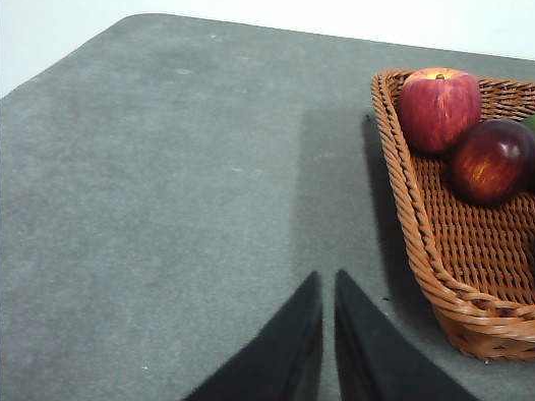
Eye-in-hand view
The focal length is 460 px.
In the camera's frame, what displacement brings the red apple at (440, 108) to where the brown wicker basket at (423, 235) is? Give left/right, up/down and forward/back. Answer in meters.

left: 0.040 m / down: 0.083 m / back: 0.130 m

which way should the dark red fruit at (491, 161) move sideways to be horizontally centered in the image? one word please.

left

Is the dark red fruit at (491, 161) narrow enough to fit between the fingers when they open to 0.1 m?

yes

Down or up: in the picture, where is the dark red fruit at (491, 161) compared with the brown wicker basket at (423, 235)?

up

